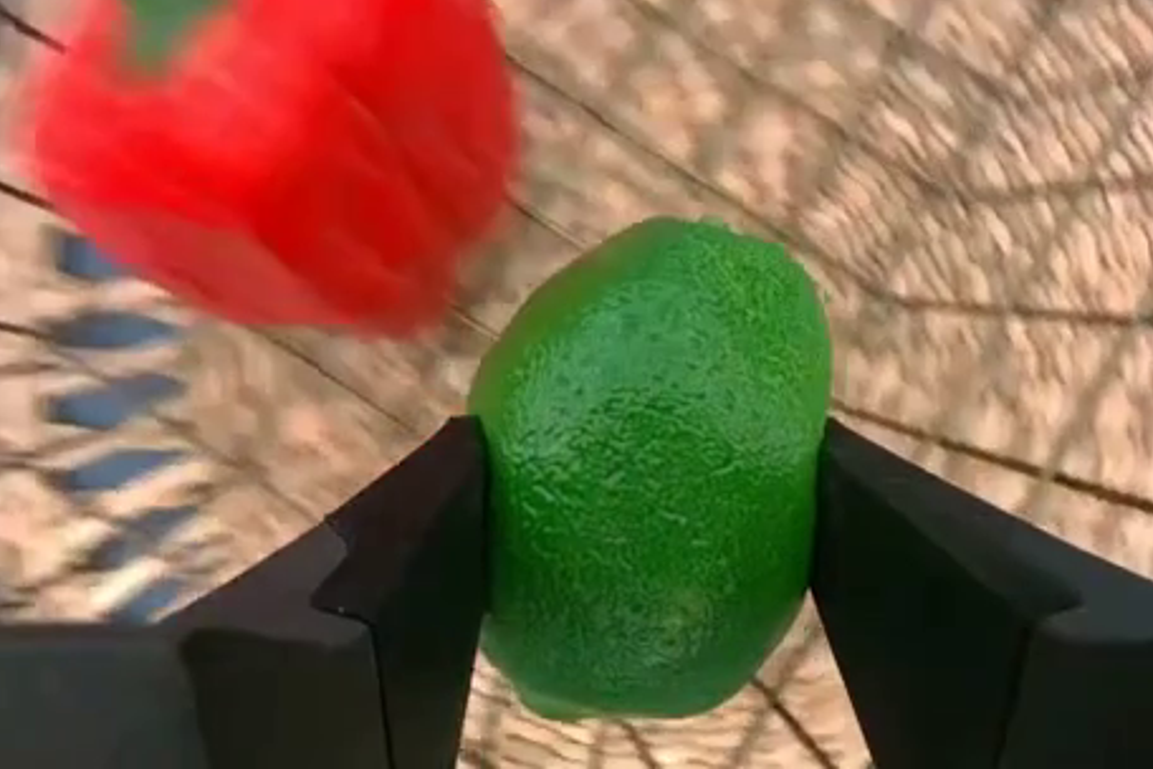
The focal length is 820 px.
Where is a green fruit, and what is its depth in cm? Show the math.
Position in the image: (653, 375)
Edge pixels: (651, 221), (651, 717)
Size in pixels = 717 - 221 = 496 px
Real size: about 6.0 cm
Distance = focal length * real size / size in pixels = 820 * 6.0 / 496 = 9.9 cm
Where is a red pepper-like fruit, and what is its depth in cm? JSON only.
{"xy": [271, 115], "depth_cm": 10.6}
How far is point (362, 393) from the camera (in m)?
0.18
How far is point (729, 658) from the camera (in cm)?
9.0
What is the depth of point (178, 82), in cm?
10.6
